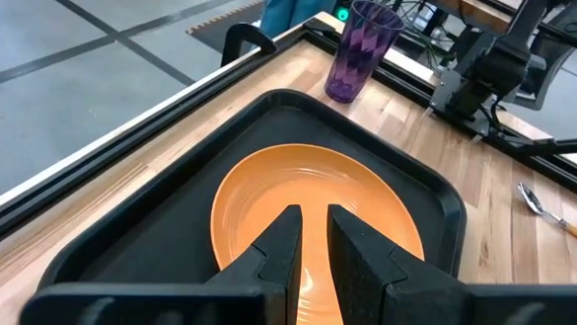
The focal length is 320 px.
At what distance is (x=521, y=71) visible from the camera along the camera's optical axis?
1.809 feet

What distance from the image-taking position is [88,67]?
1.689 m

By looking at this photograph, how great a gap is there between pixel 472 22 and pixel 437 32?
1882 mm

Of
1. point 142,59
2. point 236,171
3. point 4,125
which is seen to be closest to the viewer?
point 236,171

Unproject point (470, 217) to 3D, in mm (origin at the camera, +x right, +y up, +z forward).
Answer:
(283, -86, 491)

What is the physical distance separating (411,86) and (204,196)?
0.514 metres

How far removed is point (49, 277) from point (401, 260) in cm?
30.5

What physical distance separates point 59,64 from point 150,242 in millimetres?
1789

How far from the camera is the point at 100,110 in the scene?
152.2 cm

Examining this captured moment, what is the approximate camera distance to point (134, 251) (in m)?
0.316

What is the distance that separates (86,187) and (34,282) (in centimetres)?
10.4

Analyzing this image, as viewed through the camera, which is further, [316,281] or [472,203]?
[472,203]

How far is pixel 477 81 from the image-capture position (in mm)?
605

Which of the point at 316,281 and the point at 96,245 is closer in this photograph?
the point at 96,245

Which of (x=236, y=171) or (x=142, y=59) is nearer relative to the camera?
(x=236, y=171)

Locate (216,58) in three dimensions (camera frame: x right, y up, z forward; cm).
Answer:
(-46.5, 66.8, 206.0)

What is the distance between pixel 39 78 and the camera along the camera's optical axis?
5.084 ft

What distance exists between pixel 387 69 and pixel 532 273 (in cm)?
46.8

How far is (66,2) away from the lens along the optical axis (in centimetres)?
202.2

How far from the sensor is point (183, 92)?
0.469m

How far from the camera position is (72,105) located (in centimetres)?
149.6

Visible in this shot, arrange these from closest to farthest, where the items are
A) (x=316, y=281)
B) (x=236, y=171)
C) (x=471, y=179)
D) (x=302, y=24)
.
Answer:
(x=316, y=281) → (x=236, y=171) → (x=471, y=179) → (x=302, y=24)

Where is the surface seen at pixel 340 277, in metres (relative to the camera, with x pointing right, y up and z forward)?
(0.014, -0.032, 0.088)
